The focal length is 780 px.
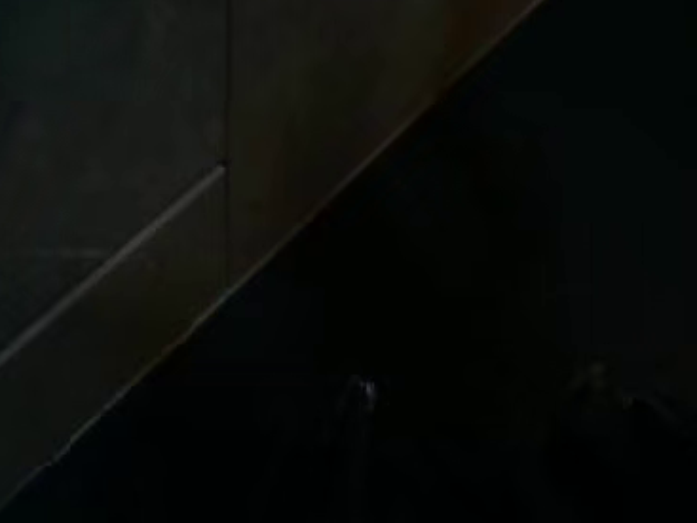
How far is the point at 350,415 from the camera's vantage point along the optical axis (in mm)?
95

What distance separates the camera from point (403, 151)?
2.489 feet

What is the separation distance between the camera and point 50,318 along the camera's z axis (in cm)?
41.1

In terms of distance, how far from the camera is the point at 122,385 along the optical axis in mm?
626

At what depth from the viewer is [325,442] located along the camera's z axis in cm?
8.9

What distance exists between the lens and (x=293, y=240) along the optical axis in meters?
0.704

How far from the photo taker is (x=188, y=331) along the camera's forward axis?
0.657 metres
